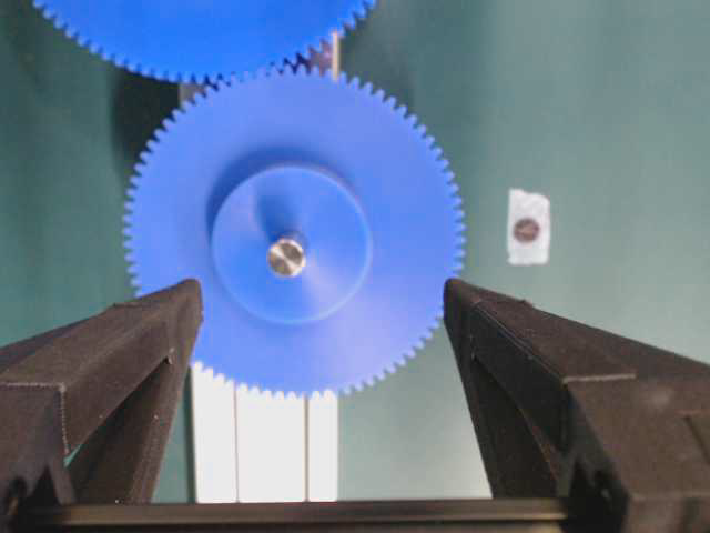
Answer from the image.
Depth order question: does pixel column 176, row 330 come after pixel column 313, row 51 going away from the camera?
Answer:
No
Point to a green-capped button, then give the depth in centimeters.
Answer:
No green-capped button in this image
